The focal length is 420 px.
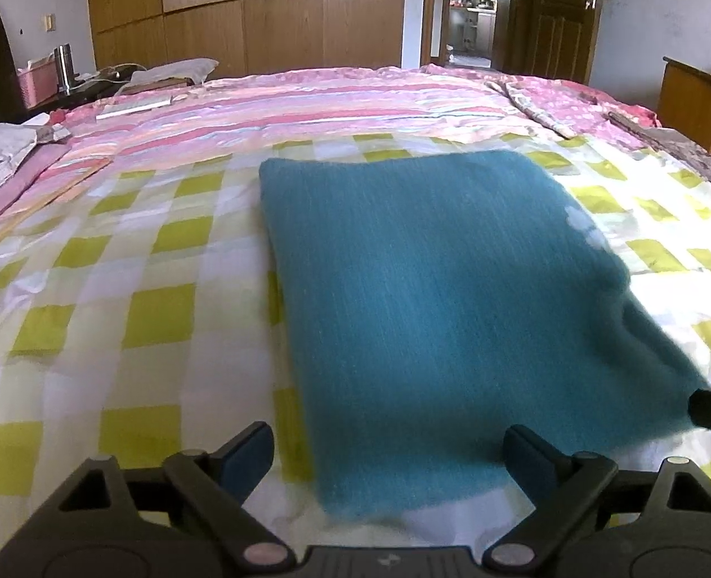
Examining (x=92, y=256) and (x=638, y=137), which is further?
(x=638, y=137)

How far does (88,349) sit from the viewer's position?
0.251 metres

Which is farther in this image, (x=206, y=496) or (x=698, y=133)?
(x=698, y=133)

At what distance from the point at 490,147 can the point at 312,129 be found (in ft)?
0.854

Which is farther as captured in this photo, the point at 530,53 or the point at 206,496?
the point at 530,53

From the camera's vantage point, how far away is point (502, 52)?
321.7cm

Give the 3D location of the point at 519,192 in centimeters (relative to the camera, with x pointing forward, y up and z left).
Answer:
(26.1, 6.6, -10.8)

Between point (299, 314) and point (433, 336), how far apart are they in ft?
0.209

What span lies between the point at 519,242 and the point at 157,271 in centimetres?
27.0

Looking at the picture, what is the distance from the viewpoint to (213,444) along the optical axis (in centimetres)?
20.2

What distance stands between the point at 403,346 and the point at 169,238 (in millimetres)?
274

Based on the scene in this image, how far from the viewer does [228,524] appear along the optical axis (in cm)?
6.4

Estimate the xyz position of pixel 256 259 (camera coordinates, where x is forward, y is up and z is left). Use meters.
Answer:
(0.323, 0.024, 0.077)

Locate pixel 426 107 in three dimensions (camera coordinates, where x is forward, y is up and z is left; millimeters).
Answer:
(727, 342, -127)

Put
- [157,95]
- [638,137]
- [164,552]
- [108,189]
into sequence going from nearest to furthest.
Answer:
1. [164,552]
2. [108,189]
3. [638,137]
4. [157,95]

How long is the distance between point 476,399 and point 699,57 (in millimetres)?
2249

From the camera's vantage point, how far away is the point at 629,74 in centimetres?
171.4

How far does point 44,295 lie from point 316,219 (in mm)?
255

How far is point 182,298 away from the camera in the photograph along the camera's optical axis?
0.955 ft

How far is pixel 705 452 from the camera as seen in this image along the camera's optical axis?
176 mm

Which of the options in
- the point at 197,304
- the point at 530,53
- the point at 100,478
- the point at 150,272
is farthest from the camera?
the point at 530,53

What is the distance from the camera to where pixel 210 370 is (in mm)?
240

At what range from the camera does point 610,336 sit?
18.2 centimetres
